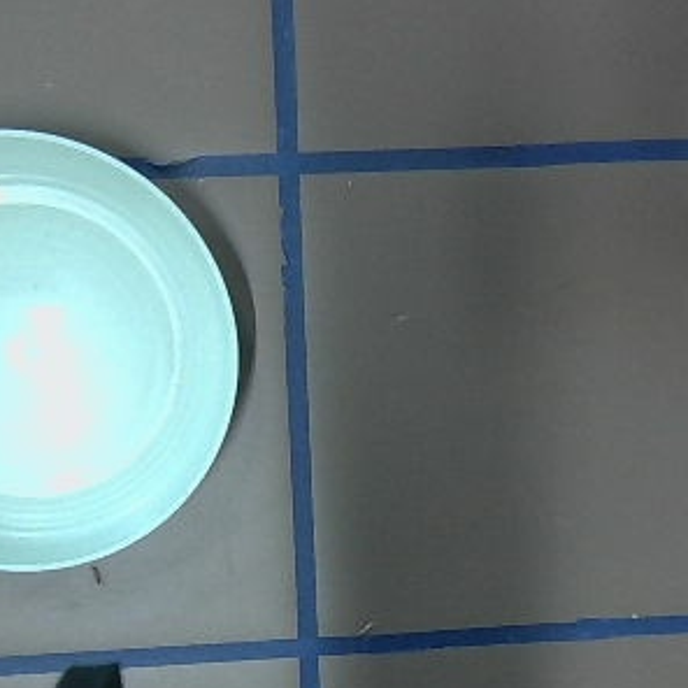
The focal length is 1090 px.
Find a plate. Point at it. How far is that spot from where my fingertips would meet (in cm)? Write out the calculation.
Where the fingertips would meet: at (449, 683), depth ≈ 15.9 cm
Plate: at (10, 335), depth ≈ 49.8 cm
Ahead = object depth − fingertip depth = 49.8 − 15.9 = 33.9 cm
Right of the fingertips ≈ -17.7 cm
Down from the fingertips ≈ -7.7 cm
Straight-line distance = √(ahead² + right² + down²) = √(33.9² + (-17.7)² + (-7.7)²) = 39.0 cm
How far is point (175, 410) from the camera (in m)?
0.51
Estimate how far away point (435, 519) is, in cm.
53.5
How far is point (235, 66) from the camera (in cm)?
49.1
